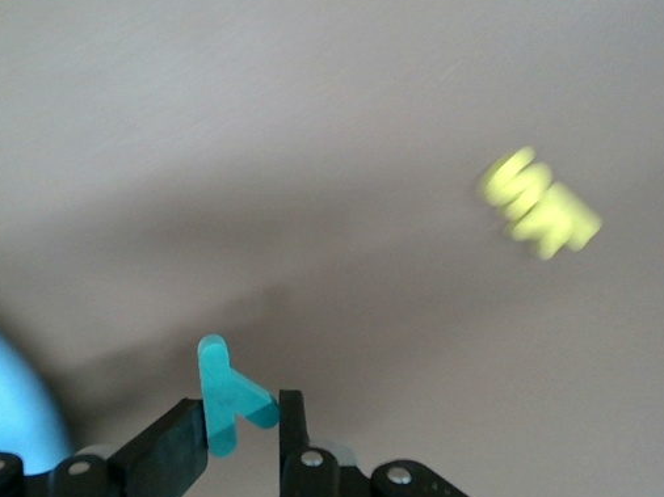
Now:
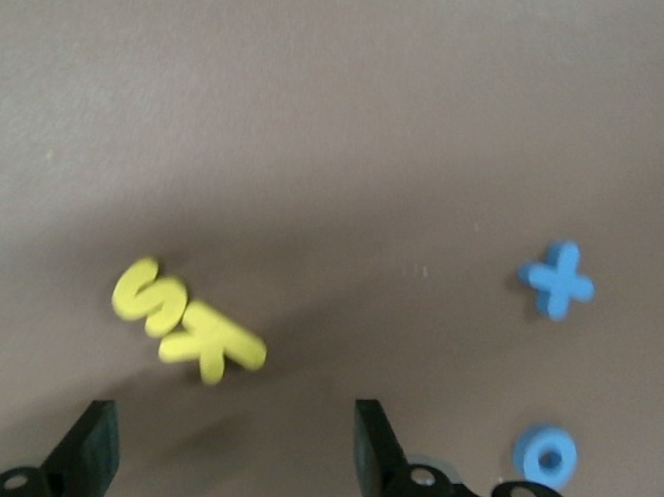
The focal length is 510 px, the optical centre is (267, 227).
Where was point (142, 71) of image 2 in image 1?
[525, 3]
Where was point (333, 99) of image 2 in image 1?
[662, 29]
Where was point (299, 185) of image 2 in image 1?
[627, 99]
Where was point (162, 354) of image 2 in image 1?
[524, 225]
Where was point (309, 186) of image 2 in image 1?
[634, 101]
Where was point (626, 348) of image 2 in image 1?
out of view
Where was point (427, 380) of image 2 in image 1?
out of view
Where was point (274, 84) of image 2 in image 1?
[619, 16]
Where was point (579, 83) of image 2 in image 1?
out of view
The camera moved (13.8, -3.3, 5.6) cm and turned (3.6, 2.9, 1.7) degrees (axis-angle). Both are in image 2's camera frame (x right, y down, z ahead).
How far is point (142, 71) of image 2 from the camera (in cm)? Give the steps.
Match in image 1: (525, 3)
Lens distortion: small
With the camera's turn undone = (525, 3) rotated by (-3.6, -2.9, -1.7) degrees = (482, 38)
Parallax in x = 482 - 142 = 340 px
Pixels from centre = 482 - 267 = 215 px
Depth = (focal length × move right - pixels from centre × move ahead) / parallax = (510 × 13.8 - 215 × 5.6) / 340 = (7038 - 1204) / 340 = 5834 / 340 = 17.2 cm
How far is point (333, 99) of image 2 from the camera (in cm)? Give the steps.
Match in image 1: (662, 29)
Lens distortion: small
With the camera's turn undone = (662, 29) rotated by (-3.6, -2.9, -1.7) degrees = (609, 61)
Parallax in x = 609 - 333 = 276 px
Pixels from centre = 609 - 267 = 342 px
Depth = (focal length × move right - pixels from centre × move ahead) / parallax = (510 × 13.8 - 342 × 5.6) / 276 = (7038 - 1915.2) / 276 = 5122.8 / 276 = 18.6 cm
